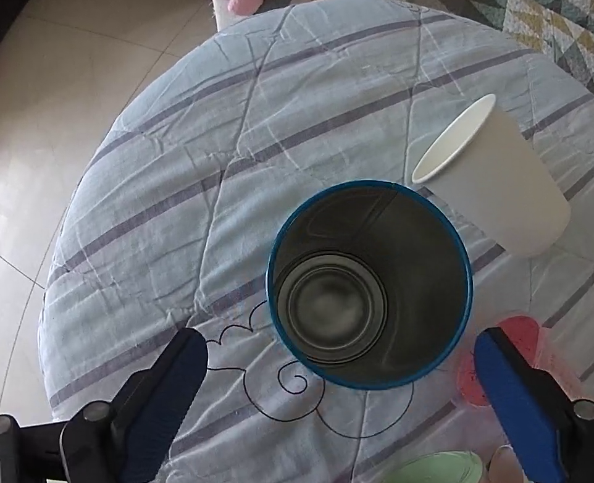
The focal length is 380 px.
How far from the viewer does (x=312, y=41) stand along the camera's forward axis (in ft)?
0.817

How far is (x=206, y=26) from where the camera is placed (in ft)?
3.491

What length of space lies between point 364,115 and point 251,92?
0.076 meters

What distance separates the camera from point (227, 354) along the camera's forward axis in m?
0.204

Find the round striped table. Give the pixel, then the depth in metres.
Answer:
(199,216), 0.218 metres

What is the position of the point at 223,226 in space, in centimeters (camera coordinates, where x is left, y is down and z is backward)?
(4.3, -0.8, -21.7)

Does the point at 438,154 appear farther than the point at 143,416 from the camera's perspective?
Yes

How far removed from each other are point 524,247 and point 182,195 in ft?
0.675

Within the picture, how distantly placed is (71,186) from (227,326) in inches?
37.99

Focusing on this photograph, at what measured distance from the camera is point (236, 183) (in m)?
0.223

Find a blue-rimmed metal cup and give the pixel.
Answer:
(369, 285)

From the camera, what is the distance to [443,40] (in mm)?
263

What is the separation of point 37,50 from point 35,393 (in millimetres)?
1131

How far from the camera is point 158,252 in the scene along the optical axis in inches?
8.32

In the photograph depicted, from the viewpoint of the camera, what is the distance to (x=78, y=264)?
208mm

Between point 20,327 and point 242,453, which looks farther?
point 20,327

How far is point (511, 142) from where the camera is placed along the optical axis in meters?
0.178

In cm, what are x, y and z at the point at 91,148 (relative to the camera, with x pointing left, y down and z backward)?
(60.0, -25.8, -96.1)

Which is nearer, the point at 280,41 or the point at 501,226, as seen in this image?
the point at 501,226
